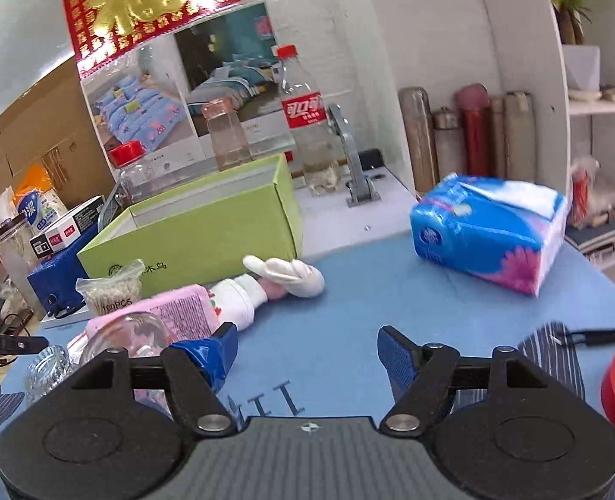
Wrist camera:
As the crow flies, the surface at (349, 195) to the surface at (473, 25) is 476 millimetres.
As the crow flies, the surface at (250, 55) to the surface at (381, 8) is 270 millimetres.
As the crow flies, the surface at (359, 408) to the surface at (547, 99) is 592 millimetres.
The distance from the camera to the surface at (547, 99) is 412 millimetres.
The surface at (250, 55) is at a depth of 508 millimetres.
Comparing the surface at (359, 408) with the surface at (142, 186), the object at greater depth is the surface at (142, 186).
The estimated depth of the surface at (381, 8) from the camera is 478 millimetres.
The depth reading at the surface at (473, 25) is 479 millimetres.
